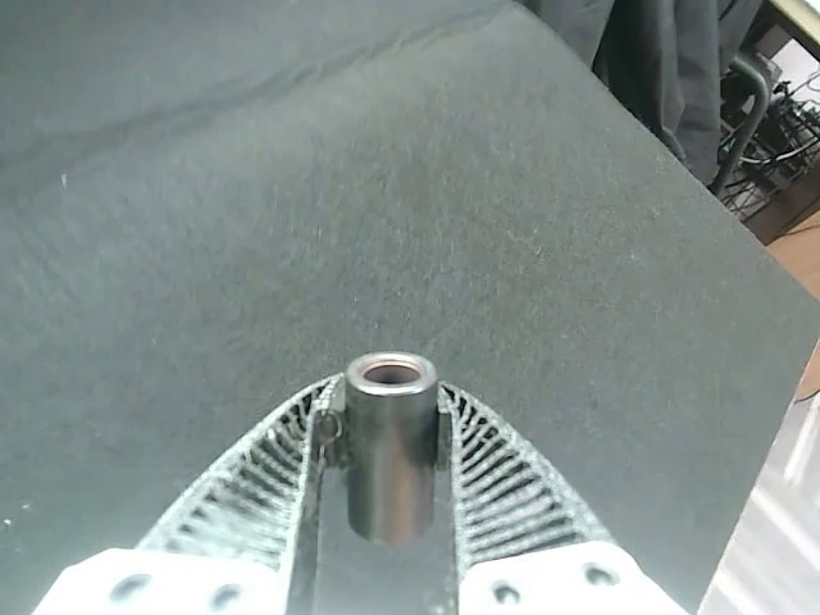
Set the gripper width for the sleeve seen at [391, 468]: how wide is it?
2.1 cm
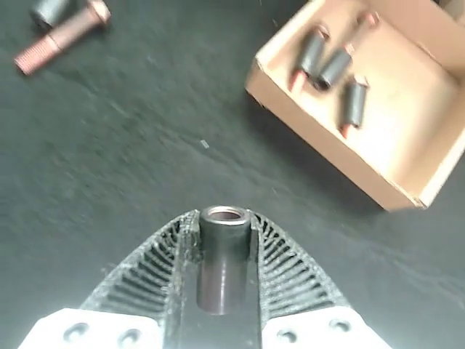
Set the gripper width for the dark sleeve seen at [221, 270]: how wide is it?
1.7 cm
